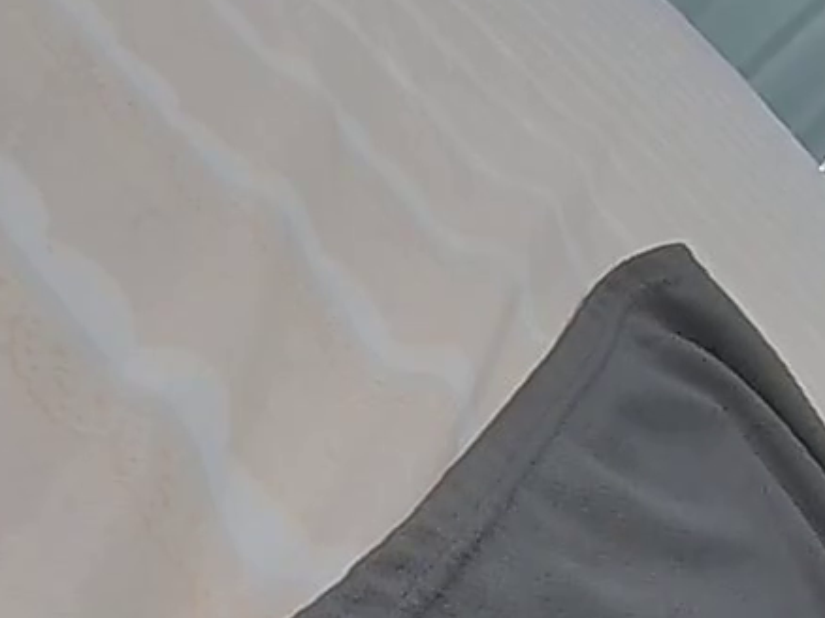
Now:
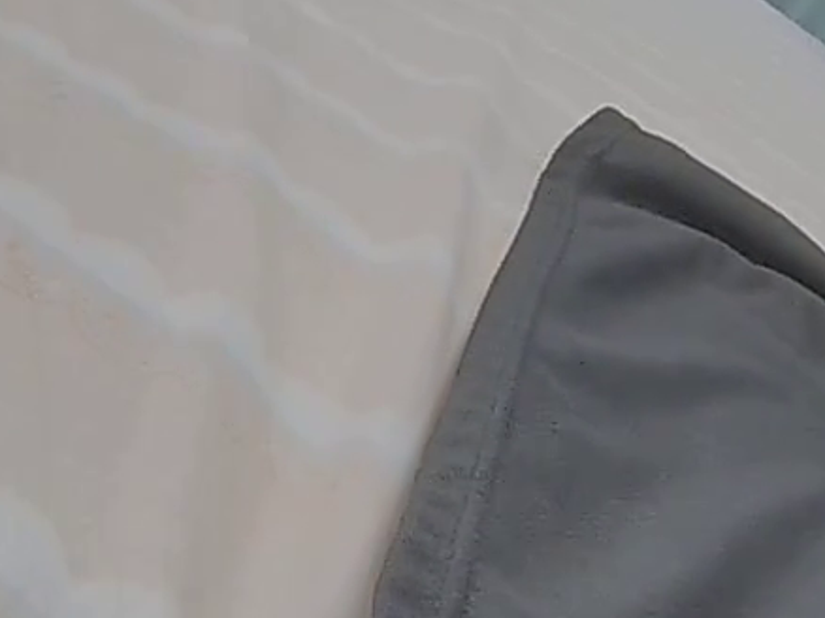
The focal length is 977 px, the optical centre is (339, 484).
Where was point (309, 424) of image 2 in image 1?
[255, 544]
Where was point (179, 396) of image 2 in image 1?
[108, 471]
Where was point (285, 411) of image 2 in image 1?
[230, 520]
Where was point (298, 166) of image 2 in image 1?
[332, 232]
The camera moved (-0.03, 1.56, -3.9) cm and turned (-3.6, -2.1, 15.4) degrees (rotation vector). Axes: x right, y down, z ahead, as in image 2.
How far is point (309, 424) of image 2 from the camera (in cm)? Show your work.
In image 1: (255, 544)
Lens distortion: small
With the camera's turn undone = (255, 544) rotated by (3.6, 2.1, -15.4) degrees = (301, 498)
Shift in y = 498 - 424 = 74 px
Pixels from centre = 498 - 484 = 14 px
Depth = (focal length · move down - pixels from centre · move ahead) / shift = (977 · 1.56 - 14 · (-3.9)) / 74 = (1524.12 - (-54.6)) / 74 = 1578.72 / 74 = 21.3 cm
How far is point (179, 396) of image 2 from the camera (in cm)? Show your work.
In image 1: (108, 471)
Lens distortion: small
With the camera's turn undone = (108, 471) rotated by (3.6, 2.1, -15.4) degrees = (142, 467)
Shift in y = 467 - 396 = 71 px
Pixels from centre = 467 - 484 = -17 px
Depth = (focal length · move down - pixels from centre · move ahead) / shift = (977 · 1.56 - (-17) · (-3.9)) / 71 = (1524.12 - 66.3) / 71 = 1457.82 / 71 = 20.5 cm
